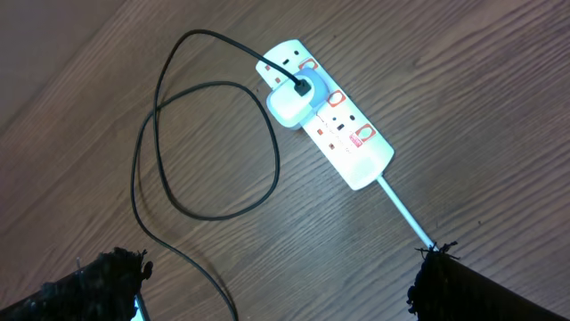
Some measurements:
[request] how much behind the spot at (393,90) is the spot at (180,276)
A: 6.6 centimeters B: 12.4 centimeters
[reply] A
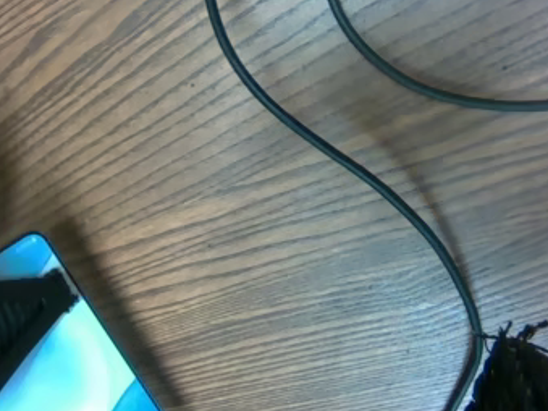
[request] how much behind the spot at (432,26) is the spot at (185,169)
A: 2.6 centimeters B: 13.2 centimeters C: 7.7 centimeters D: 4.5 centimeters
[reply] D
